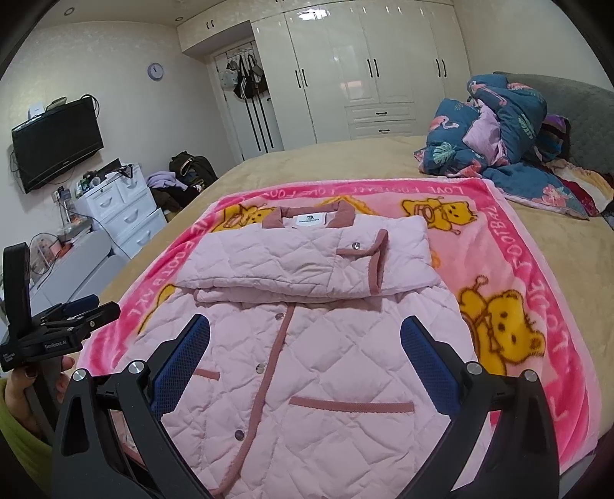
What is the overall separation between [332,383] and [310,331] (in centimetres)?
9.3

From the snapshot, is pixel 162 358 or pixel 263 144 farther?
pixel 263 144

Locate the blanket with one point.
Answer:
(537, 307)

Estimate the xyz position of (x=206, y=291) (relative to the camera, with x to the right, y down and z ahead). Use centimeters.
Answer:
(-19.4, 7.7, 43.2)

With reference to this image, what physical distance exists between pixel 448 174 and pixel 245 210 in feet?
2.590

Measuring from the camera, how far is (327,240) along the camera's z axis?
1.394ft

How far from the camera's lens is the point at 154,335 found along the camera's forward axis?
0.363 metres

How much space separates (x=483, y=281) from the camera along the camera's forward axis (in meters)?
0.332

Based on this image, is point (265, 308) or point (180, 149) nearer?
point (265, 308)

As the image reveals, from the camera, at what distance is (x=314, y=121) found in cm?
241.3

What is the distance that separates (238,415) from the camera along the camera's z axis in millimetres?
232

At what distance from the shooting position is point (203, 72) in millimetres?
2477

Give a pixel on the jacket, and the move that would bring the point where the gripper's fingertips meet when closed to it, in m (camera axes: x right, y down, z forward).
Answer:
[307,365], offset (0.003, 0.111, 0.154)

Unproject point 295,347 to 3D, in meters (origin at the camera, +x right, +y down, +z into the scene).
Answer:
(-0.013, 0.134, 0.313)

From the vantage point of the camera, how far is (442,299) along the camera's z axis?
1.013ft

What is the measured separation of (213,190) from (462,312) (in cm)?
124.5

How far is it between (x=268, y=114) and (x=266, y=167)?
2.191 meters

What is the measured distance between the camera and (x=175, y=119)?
2141 mm

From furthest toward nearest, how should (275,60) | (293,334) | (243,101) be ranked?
1. (243,101)
2. (275,60)
3. (293,334)
